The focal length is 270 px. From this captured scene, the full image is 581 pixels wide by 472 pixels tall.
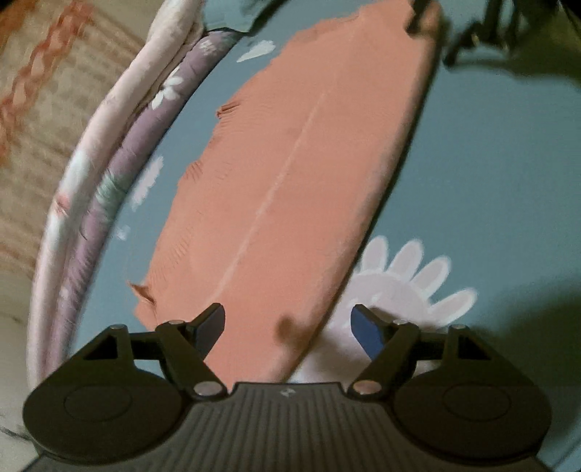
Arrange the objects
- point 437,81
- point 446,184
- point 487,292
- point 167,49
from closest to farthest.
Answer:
1. point 487,292
2. point 446,184
3. point 437,81
4. point 167,49

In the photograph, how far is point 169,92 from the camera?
2.010ft

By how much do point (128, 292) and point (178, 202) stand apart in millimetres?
188

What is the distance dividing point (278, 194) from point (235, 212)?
4.7 centimetres

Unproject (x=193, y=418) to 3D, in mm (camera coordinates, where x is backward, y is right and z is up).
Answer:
(-48, -21, -38)

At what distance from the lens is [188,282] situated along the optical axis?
10.30 inches

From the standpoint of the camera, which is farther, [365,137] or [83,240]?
[83,240]

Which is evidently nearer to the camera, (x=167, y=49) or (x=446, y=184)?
(x=446, y=184)

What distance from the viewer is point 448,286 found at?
0.404 feet

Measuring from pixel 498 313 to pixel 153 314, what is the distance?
32.8 cm

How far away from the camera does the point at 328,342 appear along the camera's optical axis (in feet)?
0.52

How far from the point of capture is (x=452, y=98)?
15.5cm

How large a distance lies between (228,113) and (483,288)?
38.1 centimetres

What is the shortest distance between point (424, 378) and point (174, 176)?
0.48 meters

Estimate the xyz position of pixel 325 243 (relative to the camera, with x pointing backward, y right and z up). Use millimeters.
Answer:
(-185, 25, 0)

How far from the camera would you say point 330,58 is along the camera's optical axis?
9.87 inches

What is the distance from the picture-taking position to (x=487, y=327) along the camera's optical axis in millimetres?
102

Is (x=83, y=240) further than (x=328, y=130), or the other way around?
(x=83, y=240)

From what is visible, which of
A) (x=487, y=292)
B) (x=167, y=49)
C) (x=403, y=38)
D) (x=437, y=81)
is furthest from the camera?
(x=167, y=49)

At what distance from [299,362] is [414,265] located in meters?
0.10

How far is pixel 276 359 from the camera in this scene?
0.571 feet

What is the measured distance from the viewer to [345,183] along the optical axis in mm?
192

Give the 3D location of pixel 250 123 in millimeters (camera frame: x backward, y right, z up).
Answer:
(-303, -46, 146)
